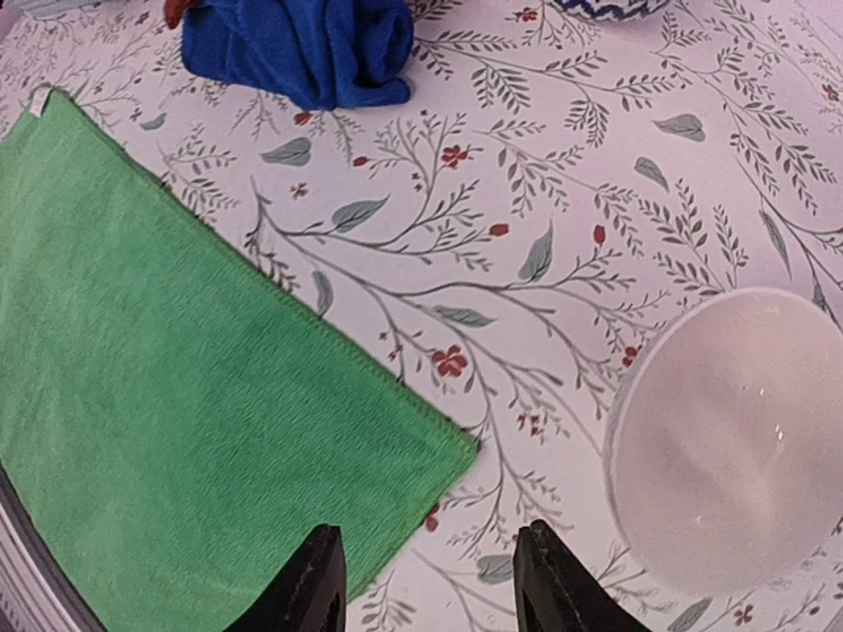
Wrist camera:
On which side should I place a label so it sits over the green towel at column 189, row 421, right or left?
Left
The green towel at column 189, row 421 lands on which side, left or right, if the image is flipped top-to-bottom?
Left
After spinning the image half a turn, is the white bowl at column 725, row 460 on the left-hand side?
Yes
